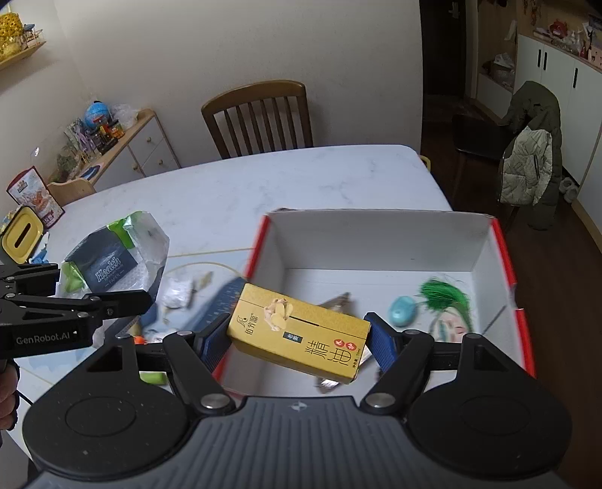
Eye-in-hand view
Depth reading at the spot at pixel (453, 91)?
A) 47.9 inches
B) 90.3 inches
Answer: B
Compared with the spot at pixel (169, 100), is the spot at pixel (406, 232) closer to the camera?
A) No
B) Yes
Answer: B
So how far away from us is the spot at pixel (489, 244) in this picture?
A) 7.1 inches
B) 2.9 inches
C) 4.5 inches
D) 11.1 inches
Answer: D
